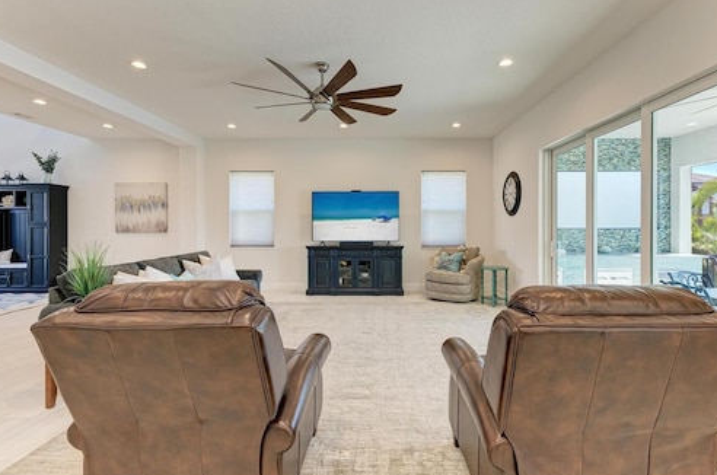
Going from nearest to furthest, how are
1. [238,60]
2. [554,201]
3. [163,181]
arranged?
[238,60], [554,201], [163,181]

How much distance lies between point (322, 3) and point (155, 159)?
18.2 feet

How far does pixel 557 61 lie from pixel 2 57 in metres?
4.82

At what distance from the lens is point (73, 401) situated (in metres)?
1.31

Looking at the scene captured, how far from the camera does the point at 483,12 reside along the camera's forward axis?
8.50ft

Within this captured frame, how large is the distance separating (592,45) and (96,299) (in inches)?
148

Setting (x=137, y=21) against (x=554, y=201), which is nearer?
(x=137, y=21)

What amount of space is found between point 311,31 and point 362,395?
2.71 meters

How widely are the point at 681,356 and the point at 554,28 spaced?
104 inches

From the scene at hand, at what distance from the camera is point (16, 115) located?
212 inches

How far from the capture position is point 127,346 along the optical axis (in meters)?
1.17

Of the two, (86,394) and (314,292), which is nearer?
(86,394)

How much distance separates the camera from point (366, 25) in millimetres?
2798

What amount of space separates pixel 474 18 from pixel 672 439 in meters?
2.69

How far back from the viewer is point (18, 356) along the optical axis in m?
3.63

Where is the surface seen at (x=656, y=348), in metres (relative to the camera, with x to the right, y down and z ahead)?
(0.84, 0.31, 1.04)

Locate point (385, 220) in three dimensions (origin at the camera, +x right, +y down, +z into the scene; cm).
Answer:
(48, -30, 657)

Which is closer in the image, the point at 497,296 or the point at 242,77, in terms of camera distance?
the point at 242,77

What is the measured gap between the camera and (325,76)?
12.3 ft

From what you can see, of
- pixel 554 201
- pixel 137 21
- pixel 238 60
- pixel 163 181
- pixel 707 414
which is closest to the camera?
pixel 707 414

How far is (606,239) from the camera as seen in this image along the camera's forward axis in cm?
353

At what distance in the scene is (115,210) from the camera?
698 cm

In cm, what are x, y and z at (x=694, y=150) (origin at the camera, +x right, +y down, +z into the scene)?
(232, -60, 250)
